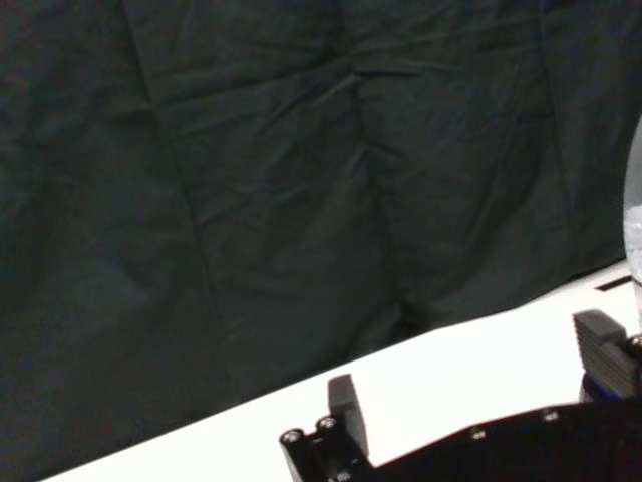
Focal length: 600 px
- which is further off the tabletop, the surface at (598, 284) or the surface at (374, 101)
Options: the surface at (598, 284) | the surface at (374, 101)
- the surface at (374, 101)
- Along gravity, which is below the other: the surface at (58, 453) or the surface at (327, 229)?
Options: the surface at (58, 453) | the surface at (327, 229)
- the surface at (58, 453)
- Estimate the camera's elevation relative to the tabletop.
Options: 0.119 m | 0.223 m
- 0.223 m
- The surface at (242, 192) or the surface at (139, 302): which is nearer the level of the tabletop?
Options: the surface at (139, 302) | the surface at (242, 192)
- the surface at (139, 302)
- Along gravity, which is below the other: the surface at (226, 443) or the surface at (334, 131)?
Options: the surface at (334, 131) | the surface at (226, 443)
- the surface at (226, 443)
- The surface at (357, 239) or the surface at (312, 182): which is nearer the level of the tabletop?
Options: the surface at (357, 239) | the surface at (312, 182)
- the surface at (357, 239)
